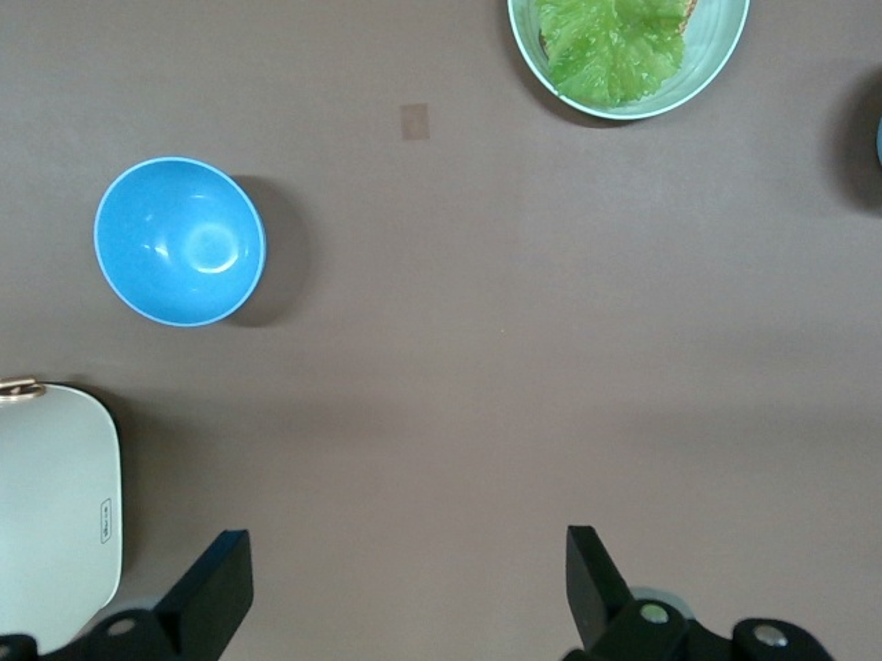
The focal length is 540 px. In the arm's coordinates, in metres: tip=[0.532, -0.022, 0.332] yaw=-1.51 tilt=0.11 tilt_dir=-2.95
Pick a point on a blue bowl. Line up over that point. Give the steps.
Blue bowl: at (179, 230)
Going straight down, the gripper lands at: (429, 332)
Error right in the picture ≈ -0.216 m
Error up in the picture ≈ 0.097 m
Picture right, in the arm's axes = (cos(yaw), sin(yaw)) = (cos(-1.51), sin(-1.51)) = (0.061, -0.998)
Picture up, in the arm's axes = (-sin(yaw), cos(yaw)) = (0.998, 0.061)
Move = error right * picture right + error up * picture up = -0.216 * (0.061, -0.998) + 0.097 * (0.998, 0.061) = (0.084, 0.221) m
Target = tip + move = (0.532, -0.022) + (0.084, 0.221) = (0.616, 0.199) m
Distance to move = sqrt(0.084^2 + 0.221^2) = 0.236 m
Already lined up (within 0.02 m)? 0.236 >= 0.02, so no
